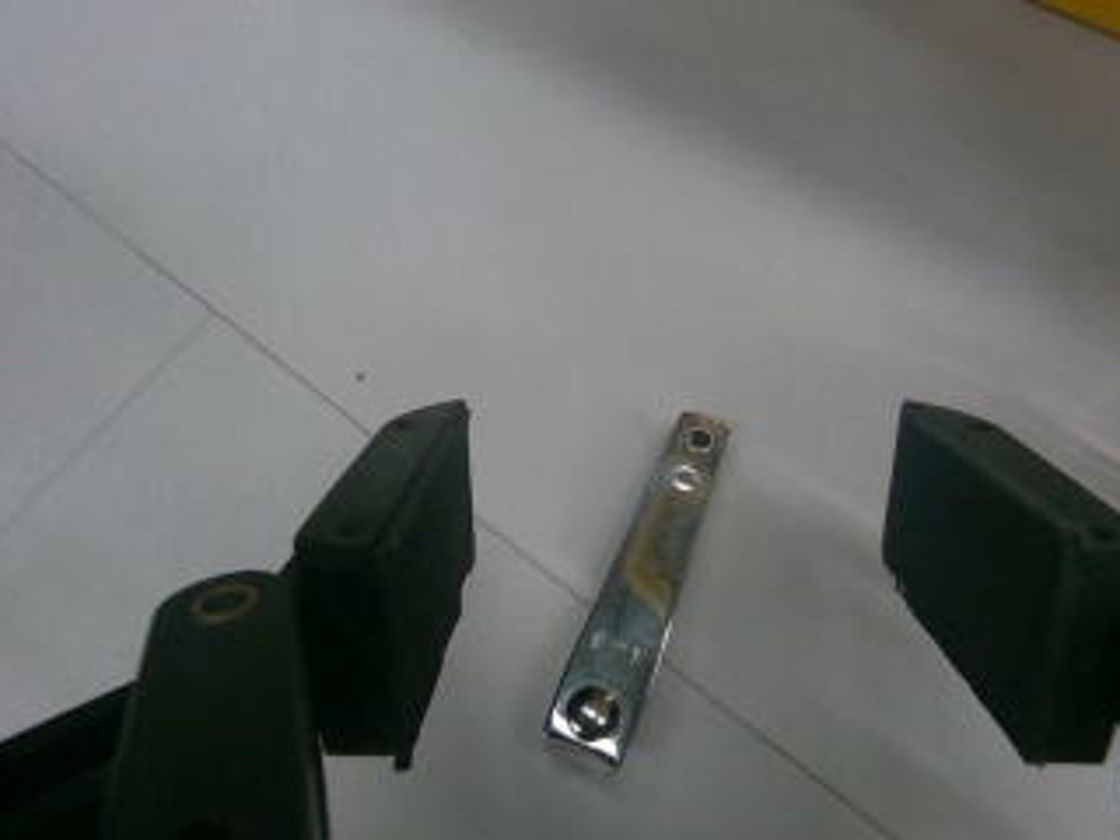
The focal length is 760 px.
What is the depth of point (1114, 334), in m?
0.133
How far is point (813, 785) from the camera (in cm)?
11.3
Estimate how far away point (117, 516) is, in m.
0.137
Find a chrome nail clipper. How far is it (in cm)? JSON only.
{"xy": [642, 593], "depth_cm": 11.5}
